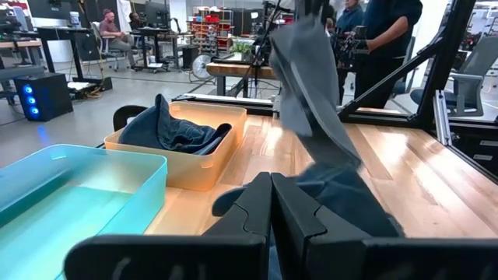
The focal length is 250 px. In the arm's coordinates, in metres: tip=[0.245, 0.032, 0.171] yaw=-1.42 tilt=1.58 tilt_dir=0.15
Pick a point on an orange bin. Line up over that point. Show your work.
Orange bin: at (184, 159)
Going straight down, the gripper lands: below the picture
Gap right in the picture ≈ -0.107 m
Gap up in the picture ≈ 0.248 m
Picture right, in the arm's axes = (cos(yaw), sin(yaw)) = (cos(-1.42), sin(-1.42)) = (0.150, -0.989)
Picture up, in the arm's axes = (-sin(yaw), cos(yaw)) = (0.989, 0.150)
Move = gap right · picture right + gap up · picture up = -0.107 · (0.150, -0.989) + 0.248 · (0.989, 0.150) = (0.229, 0.143) m
Target = tip + move = (0.245, 0.032) + (0.229, 0.143) = (0.474, 0.175) m
Distance to move = √(0.229² + 0.143²) = 0.270 m
Lined up before moving (within 0.02 m)? 0.270 ≥ 0.02, so no
